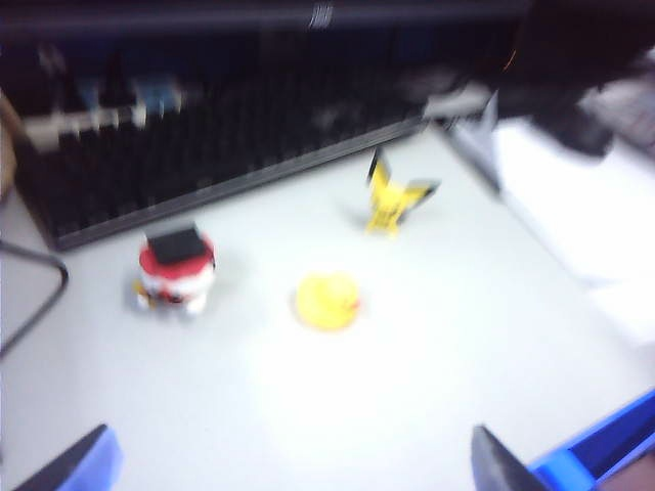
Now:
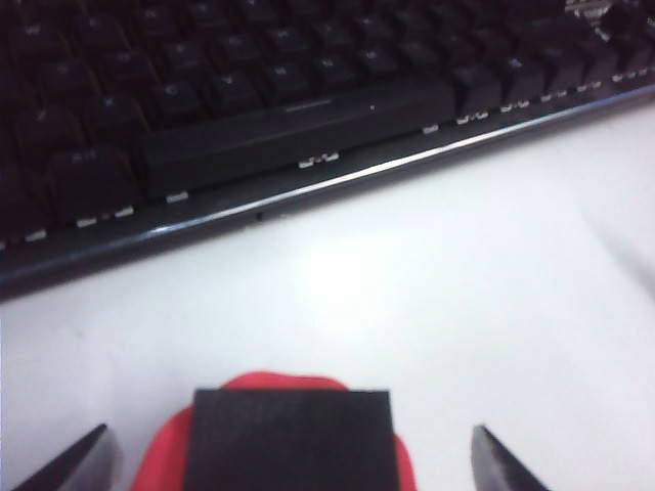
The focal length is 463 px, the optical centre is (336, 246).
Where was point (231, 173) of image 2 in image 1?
[170, 196]
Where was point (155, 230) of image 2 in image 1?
[144, 217]
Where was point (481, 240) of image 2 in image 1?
[275, 213]
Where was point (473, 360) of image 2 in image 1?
[264, 247]
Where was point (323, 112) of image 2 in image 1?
[202, 172]
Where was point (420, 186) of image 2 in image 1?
[252, 198]
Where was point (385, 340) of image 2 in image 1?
[231, 244]
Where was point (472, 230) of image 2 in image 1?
[272, 210]
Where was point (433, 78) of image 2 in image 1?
[246, 156]
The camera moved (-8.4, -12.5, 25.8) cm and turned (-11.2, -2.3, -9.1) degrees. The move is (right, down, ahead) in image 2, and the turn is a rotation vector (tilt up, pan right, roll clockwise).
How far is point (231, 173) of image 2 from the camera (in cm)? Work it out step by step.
Match in image 1: (170, 196)
Lens distortion: small
Corrected for the turn = (170, 196) rotated by (11.2, 2.3, 9.1) degrees = (201, 77)
Parallax in y = 77 − 173 = -96 px
Pixels from centre = 77 − 246 = -169 px
Depth = (focal length × move down − pixels from centre × move ahead) / parallax = (463 × (-12.5) − (-169) × 25.8) / (-96) = (-5787.5 − (-4360.2)) / (-96) = -1427.3 / (-96) = 14.9 cm
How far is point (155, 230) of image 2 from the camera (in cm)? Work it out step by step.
Match in image 1: (144, 217)
Lens distortion: small
Corrected for the turn = (144, 217) rotated by (11.2, 2.3, 9.1) degrees = (173, 96)
Parallax in y = 96 − 230 = -134 px
Pixels from centre = 96 − 246 = -150 px
Depth = (focal length × move down − pixels from centre × move ahead) / parallax = (463 × (-12.5) − (-150) × 25.8) / (-134) = (-5787.5 − (-3870)) / (-134) = -1917.5 / (-134) = 14.3 cm
